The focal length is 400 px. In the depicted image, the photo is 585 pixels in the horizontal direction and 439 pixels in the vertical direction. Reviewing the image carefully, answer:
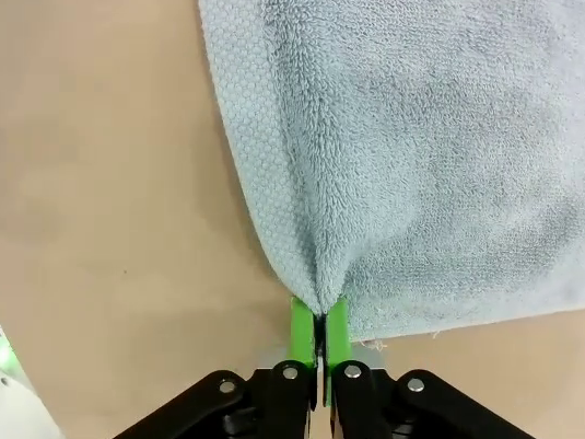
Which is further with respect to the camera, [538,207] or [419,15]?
[538,207]

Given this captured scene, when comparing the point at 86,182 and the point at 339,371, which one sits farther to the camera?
the point at 86,182

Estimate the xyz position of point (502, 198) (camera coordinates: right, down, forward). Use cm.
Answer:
(8.0, -0.8, 13.8)

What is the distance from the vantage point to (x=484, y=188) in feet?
0.446

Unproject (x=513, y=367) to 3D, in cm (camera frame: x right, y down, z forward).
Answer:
(11.8, 7.9, 17.9)

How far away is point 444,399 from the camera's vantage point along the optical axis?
0.091m

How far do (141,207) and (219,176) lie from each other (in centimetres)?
3.1

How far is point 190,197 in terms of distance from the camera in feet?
0.442

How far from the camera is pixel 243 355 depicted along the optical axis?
0.165m

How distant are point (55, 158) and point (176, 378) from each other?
0.110m

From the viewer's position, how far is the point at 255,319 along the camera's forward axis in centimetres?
15.7

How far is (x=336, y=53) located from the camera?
0.117 metres

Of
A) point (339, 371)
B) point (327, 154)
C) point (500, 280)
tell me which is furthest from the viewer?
point (500, 280)

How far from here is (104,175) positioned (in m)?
0.130

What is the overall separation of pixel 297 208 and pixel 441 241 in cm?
5.7

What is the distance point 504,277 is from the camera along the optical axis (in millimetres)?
152

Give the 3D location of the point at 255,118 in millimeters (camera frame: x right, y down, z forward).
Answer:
(-12, -32, 124)

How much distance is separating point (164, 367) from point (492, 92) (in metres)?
0.176

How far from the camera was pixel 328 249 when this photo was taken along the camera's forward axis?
0.429 ft

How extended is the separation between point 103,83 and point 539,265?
0.616 ft

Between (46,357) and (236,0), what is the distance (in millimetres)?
181

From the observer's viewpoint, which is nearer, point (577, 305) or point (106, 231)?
point (106, 231)

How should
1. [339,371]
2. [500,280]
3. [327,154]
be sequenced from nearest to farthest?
[339,371] < [327,154] < [500,280]
